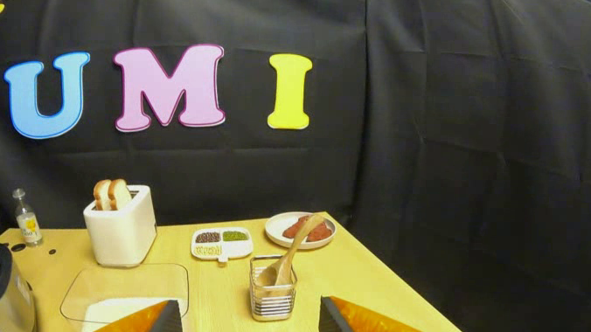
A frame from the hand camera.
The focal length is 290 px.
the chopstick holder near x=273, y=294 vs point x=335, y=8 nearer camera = The chopstick holder near x=273, y=294
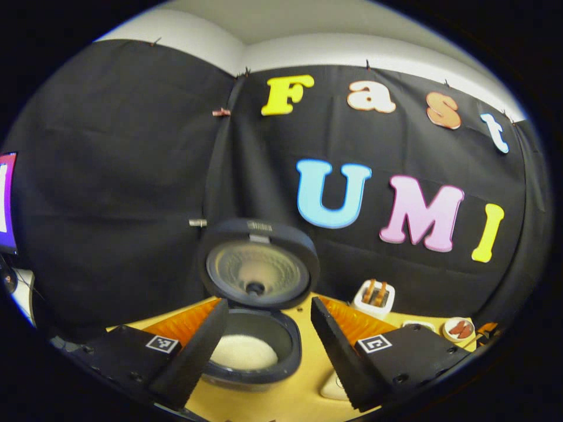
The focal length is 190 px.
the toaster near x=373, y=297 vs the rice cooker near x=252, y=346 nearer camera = The rice cooker
